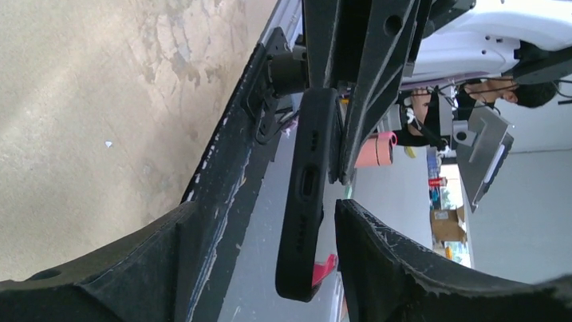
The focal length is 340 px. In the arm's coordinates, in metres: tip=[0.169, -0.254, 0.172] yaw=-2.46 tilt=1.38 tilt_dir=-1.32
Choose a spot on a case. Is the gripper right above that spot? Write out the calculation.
Case: pixel (305, 193)
Spot straight below the gripper: (36, 216)
Offset right in the image ≈ -0.024 m (as if seen from straight overhead; perspective puts the point's pixel right of the landing spot)
Offset up in the image ≈ 0.001 m
Image right, in the arm's axes = (cos(yaw), sin(yaw)) = (cos(-2.46), sin(-2.46)) = (-0.777, -0.630)
Image up, in the arm's axes = (-sin(yaw), cos(yaw)) = (0.630, -0.777)
Move = offset right × image right + offset up × image up = -0.024 × (-0.777, -0.630) + 0.001 × (0.630, -0.777) = (0.019, 0.014) m
Goal = tip + move = (0.169, -0.254) + (0.019, 0.014) = (0.188, -0.240) m
Distance to move = √(0.019² + 0.014²) = 0.024 m
Lined up (within 0.02 m)? 0.024 ≥ 0.02, so no
